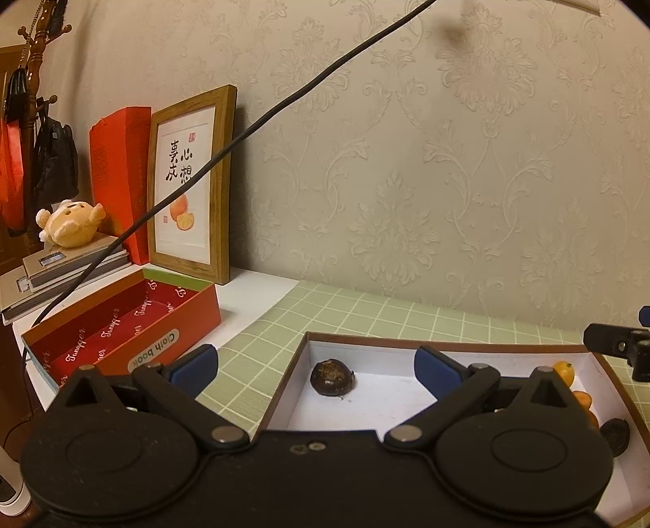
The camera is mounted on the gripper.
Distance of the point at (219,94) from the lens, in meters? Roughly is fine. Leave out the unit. 0.43
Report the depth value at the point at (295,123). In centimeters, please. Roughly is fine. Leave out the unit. 44
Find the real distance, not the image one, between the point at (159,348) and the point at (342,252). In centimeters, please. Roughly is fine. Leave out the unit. 31
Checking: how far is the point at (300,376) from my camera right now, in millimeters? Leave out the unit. 276
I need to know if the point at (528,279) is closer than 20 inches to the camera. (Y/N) Y.
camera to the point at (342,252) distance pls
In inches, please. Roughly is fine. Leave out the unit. 19
